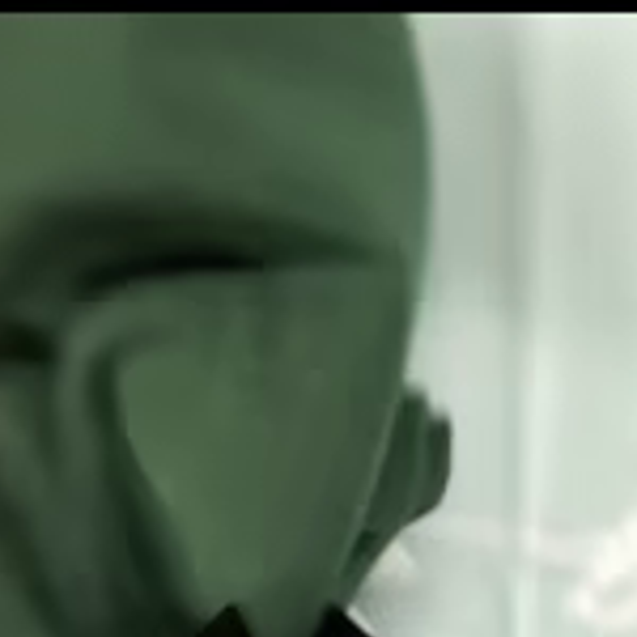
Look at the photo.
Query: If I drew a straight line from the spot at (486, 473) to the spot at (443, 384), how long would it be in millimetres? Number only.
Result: 20
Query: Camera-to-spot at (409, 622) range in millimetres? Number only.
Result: 212
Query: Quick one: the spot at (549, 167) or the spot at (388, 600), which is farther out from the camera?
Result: spot at (388, 600)
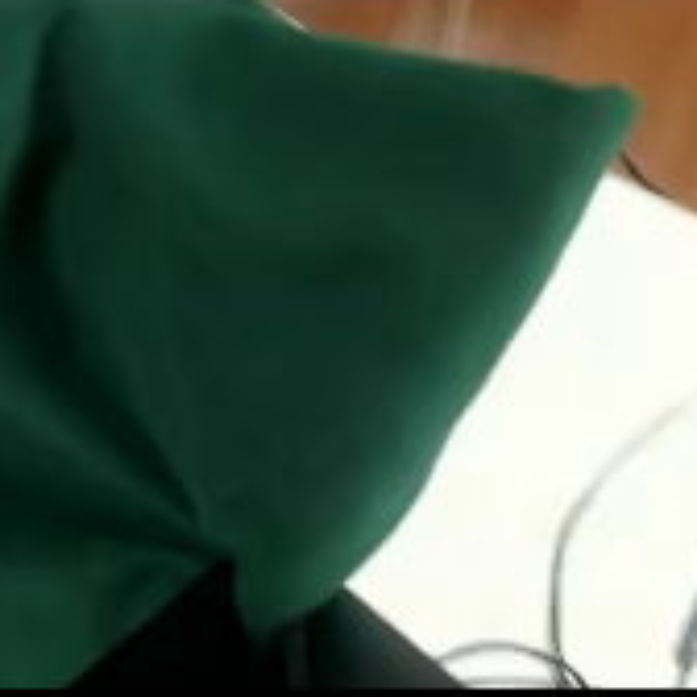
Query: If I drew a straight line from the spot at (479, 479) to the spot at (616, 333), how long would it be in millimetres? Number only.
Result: 125
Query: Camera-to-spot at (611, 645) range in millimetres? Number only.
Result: 653
